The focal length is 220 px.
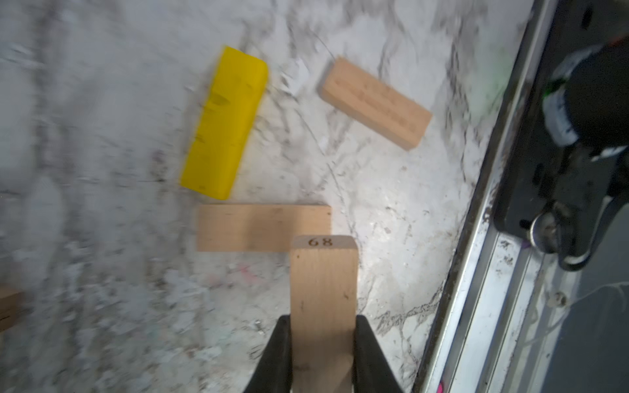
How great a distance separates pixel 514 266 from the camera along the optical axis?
17.0 cm

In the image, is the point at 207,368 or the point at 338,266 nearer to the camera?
the point at 338,266

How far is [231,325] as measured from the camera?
162 mm

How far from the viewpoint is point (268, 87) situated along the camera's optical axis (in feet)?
0.525

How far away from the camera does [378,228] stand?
168 millimetres

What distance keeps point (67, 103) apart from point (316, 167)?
176 millimetres

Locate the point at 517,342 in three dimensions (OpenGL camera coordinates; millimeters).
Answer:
(155, -103, -170)

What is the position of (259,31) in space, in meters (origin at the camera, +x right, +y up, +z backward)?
(-0.042, 0.114, -0.158)

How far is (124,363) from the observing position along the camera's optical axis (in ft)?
0.519

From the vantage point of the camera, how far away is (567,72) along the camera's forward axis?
0.504 ft

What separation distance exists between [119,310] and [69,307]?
0.034 meters

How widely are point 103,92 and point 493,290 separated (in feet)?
1.033

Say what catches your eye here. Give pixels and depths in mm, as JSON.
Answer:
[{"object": "held tan block", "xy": [323, 285], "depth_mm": 77}, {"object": "crosswise tan block", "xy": [257, 227], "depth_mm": 148}, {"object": "table", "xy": [102, 102], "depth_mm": 152}, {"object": "loose yellow block", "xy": [224, 125], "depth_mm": 144}, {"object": "tilted tan block", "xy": [373, 102], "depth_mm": 151}]

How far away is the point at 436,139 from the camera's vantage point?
16.9 cm

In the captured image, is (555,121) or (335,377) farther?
(555,121)

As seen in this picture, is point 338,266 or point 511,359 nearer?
point 338,266

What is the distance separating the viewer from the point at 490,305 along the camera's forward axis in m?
0.169

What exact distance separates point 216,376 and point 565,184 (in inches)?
11.26
